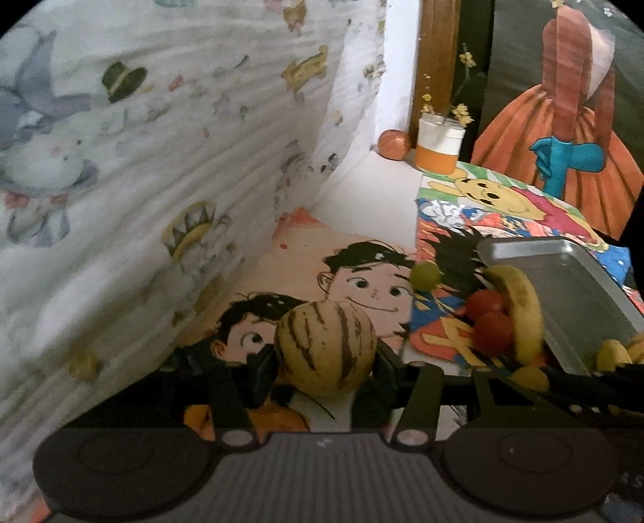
Depth estimate for the point at (542, 359), please. Answer in m. Digits only.
0.183
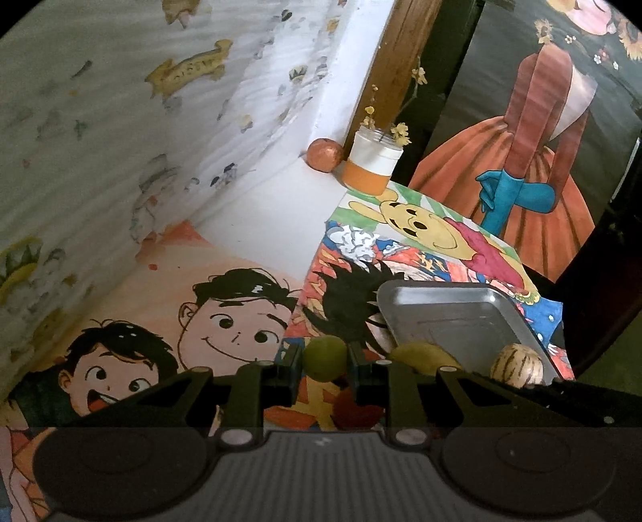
Depth estimate for the point at (306, 131), please. Answer in m. Digits only.
0.498
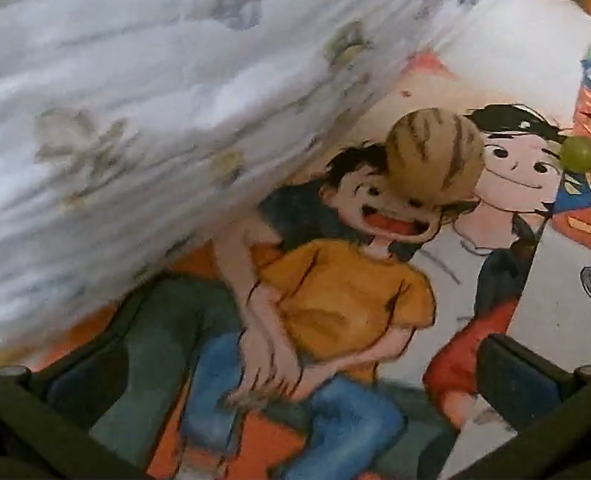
Depth estimate for the point at (225, 353), please. Answer in m. Digits only.
0.217
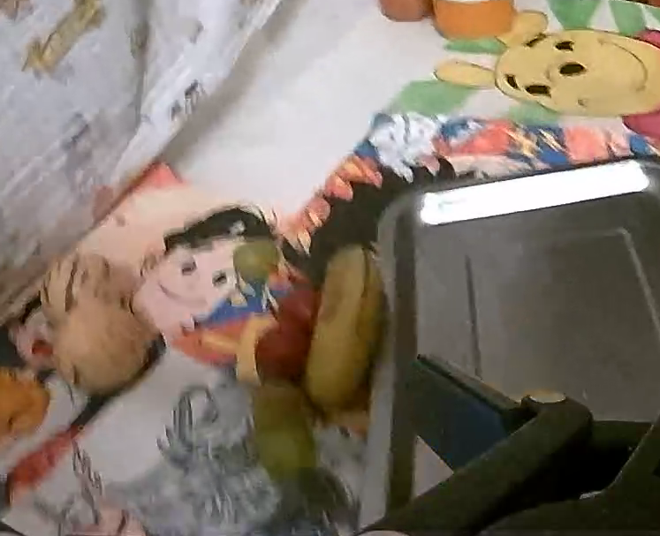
Depth estimate for the point at (107, 300), please. Answer in m. Digits only.
0.363
